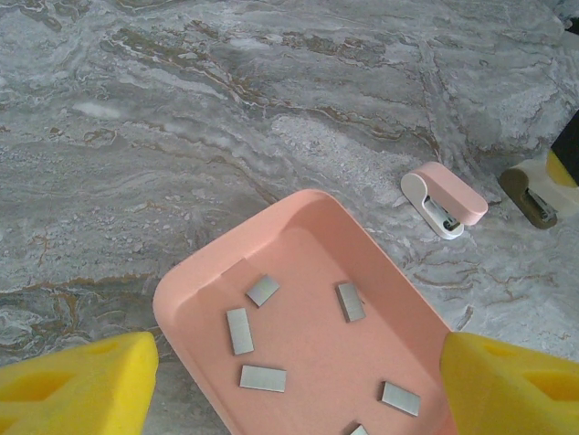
The staples @ (239, 331) lie at roughly twenty-two centimetres from the camera.
The image puts the mini stapler @ (532, 192) at a depth of thirty-three centimetres.
In this photo, of the spot at (297, 78) and the spot at (144, 229), the one closer to the camera is the spot at (144, 229).
The real-world distance between the staples @ (239, 331) and the spot at (297, 78) is approximately twenty-four centimetres.
The range from the camera to the spot at (228, 339) is twenty-two centimetres.
The estimated depth of the spot at (501, 351) from the camera is eight centimetres.
